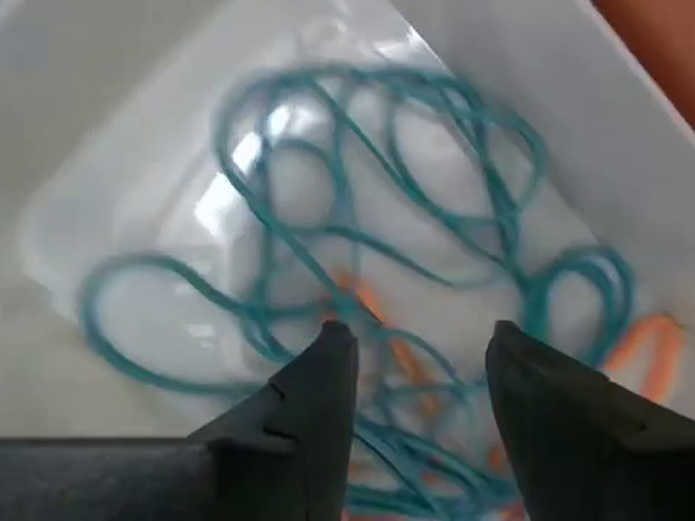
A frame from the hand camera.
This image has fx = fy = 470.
Give the 3D distance separating the spot at pixel 259,116 and the spot at pixel 255,339. Answer in mm. Just the number.
62
Need depth of the spot at pixel 209,300 from the camera. Answer in mm. Just the number.
134
Can you estimate how far the spot at pixel 193,381 is from the spot at pixel 349,488? Answer in mm. Just the number.
57
Give me the depth of the spot at pixel 232,28. Answer in mm. Just the number.
127
How far does the camera sit from the spot at pixel 259,116? Answer in mm. Just the number.
130
The spot at pixel 459,164 is how far from the camera? Answer in mm. Just the number.
134
